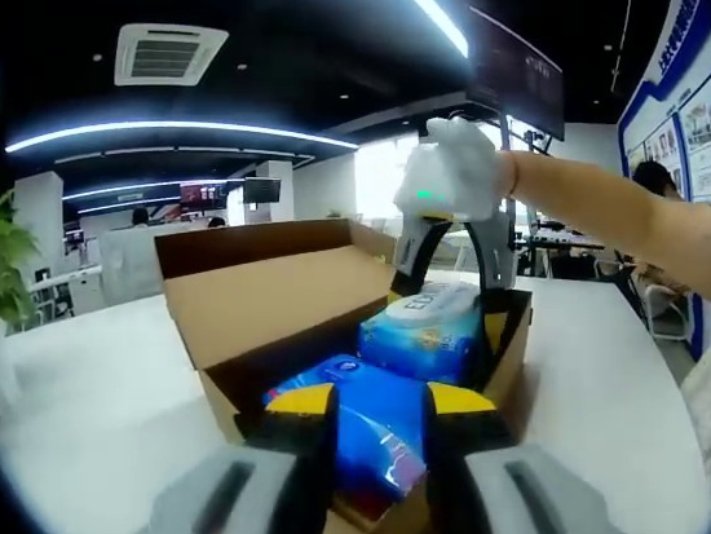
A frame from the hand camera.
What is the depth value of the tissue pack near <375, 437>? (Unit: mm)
135 mm

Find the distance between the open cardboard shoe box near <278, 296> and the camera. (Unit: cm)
26.7 cm

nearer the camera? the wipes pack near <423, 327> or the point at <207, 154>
the wipes pack near <423, 327>

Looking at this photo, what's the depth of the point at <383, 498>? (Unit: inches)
3.9 in

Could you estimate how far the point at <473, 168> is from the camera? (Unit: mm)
171 mm

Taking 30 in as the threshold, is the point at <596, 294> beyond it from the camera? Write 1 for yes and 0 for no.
0

